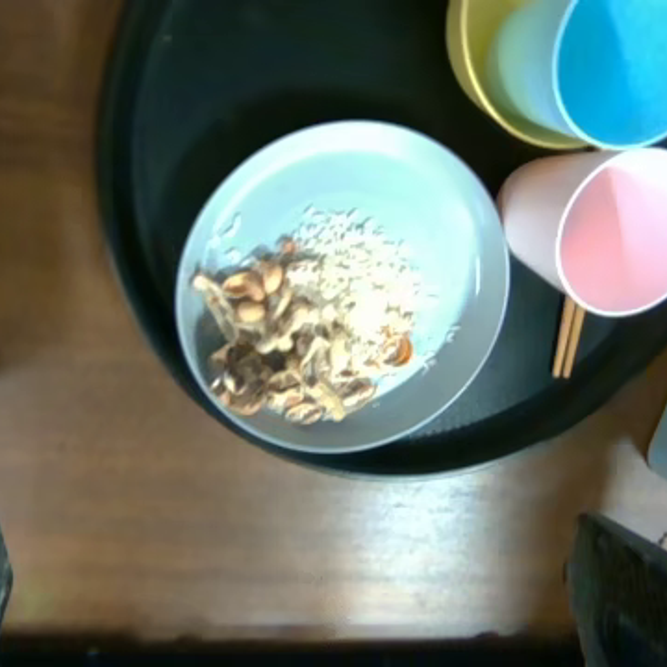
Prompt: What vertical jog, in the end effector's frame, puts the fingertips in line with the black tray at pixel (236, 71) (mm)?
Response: up: 59

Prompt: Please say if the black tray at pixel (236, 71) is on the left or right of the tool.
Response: left

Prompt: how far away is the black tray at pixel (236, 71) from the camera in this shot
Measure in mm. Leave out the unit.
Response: 298

